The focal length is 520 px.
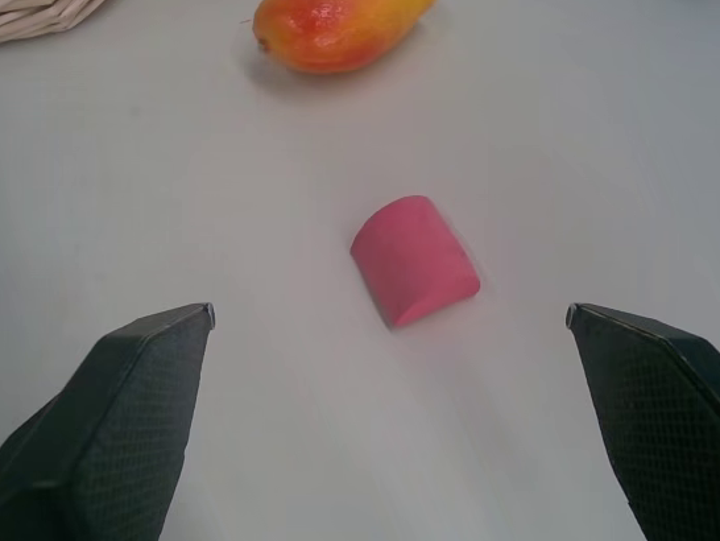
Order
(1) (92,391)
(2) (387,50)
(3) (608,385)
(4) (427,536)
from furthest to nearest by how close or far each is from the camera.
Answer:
(2) (387,50), (4) (427,536), (3) (608,385), (1) (92,391)

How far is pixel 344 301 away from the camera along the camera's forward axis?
0.811ft

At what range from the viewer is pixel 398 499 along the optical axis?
205mm

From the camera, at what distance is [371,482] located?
0.208 meters

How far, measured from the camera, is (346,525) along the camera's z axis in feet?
0.652

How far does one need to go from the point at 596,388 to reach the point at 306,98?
0.255 meters

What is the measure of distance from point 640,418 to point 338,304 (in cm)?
17.8

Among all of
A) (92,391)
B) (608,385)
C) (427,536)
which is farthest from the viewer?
(427,536)

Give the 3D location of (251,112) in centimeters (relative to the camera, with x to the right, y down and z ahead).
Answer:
(-6.2, -9.0, 29.9)

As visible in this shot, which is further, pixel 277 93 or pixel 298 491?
pixel 277 93

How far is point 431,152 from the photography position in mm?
289

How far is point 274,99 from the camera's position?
0.996 feet

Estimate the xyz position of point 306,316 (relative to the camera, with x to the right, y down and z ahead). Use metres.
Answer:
(-0.025, 0.021, 0.244)

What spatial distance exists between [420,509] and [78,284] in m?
0.185

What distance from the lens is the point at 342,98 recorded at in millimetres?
305

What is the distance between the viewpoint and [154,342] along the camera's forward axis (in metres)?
0.076

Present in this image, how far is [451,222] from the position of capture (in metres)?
0.265

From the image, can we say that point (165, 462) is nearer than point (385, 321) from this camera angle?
Yes

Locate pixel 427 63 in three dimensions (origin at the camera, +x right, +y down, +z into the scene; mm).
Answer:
(41, -126, 320)

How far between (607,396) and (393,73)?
268mm

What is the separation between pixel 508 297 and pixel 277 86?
0.179 meters

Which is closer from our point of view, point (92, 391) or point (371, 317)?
point (92, 391)

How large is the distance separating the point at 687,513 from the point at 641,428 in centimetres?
1.3
